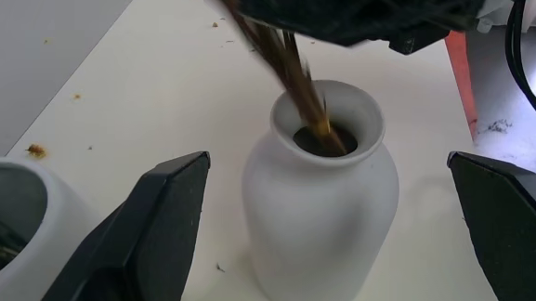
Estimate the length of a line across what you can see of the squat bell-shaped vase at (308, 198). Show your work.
True span ≈ 7.4 cm
Edge pixels: (244, 208), (399, 186)
Span in pixels = sqrt((399 - 244)^2 + (208 - 186)^2) = 157 px
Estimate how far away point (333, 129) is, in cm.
16.7
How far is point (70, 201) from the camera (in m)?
0.151
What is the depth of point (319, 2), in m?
0.069
